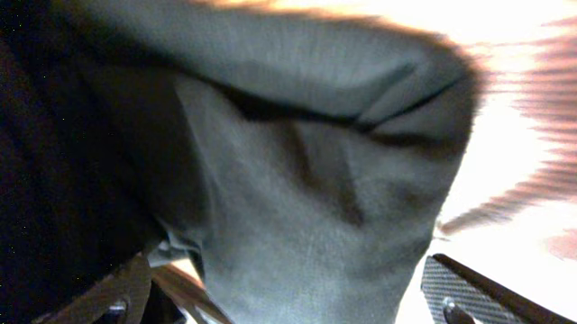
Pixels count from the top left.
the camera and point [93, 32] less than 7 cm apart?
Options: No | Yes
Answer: No
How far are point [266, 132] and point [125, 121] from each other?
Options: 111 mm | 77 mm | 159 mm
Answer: 77 mm
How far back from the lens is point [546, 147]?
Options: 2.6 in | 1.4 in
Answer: 2.6 in
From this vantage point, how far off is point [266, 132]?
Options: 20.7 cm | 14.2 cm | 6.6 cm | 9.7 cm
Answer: 9.7 cm
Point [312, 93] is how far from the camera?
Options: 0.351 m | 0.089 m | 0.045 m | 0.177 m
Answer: 0.089 m
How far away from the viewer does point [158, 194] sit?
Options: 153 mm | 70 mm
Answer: 153 mm
